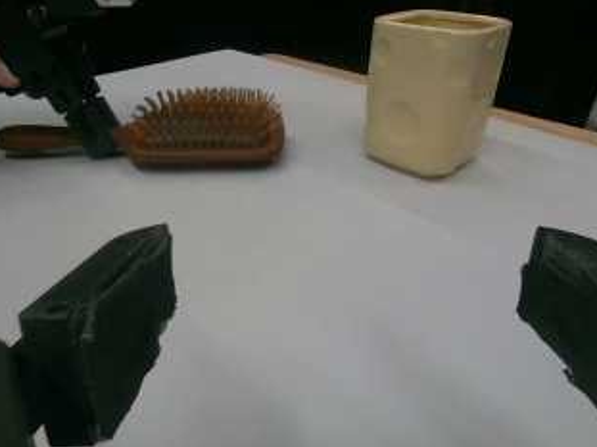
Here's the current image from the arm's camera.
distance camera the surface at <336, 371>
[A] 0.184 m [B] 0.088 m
[A]
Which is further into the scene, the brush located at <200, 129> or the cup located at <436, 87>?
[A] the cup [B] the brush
[B]
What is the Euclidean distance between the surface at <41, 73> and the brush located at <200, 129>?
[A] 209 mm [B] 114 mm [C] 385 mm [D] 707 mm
[B]
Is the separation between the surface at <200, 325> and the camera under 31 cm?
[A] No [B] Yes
[B]
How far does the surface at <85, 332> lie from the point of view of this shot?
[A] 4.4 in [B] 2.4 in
[B]
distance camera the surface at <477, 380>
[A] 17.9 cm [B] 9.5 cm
[A]
